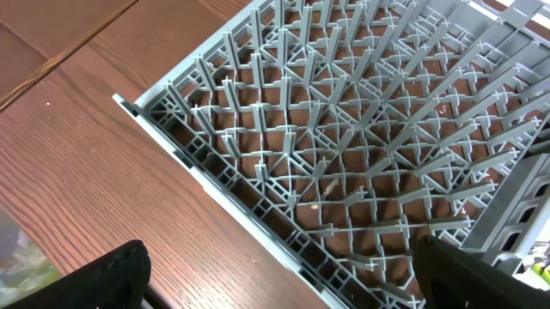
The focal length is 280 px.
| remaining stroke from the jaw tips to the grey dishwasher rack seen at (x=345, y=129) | 0.33 metres. |
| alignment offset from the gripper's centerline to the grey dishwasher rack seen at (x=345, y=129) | Right: 0.10 metres and down: 0.08 metres. |
